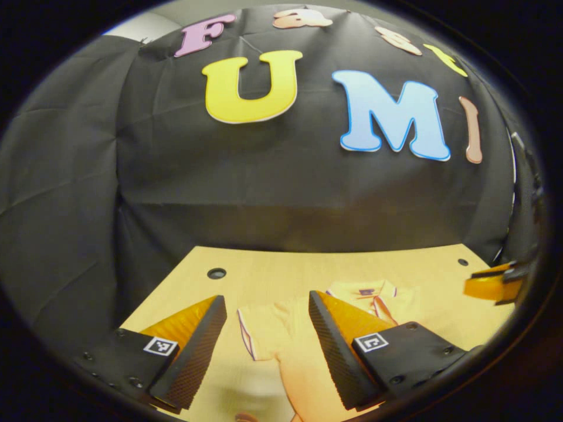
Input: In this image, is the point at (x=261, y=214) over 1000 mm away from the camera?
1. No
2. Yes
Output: 1.
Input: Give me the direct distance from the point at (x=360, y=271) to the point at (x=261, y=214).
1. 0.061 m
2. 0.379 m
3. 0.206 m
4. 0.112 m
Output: 2.
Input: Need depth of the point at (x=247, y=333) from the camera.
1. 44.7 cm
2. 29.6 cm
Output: 2.
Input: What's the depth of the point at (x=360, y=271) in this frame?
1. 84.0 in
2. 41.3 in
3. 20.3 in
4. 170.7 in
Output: 3.
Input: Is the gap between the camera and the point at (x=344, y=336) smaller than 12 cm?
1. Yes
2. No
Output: 1.
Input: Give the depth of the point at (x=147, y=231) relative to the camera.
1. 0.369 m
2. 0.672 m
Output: 2.
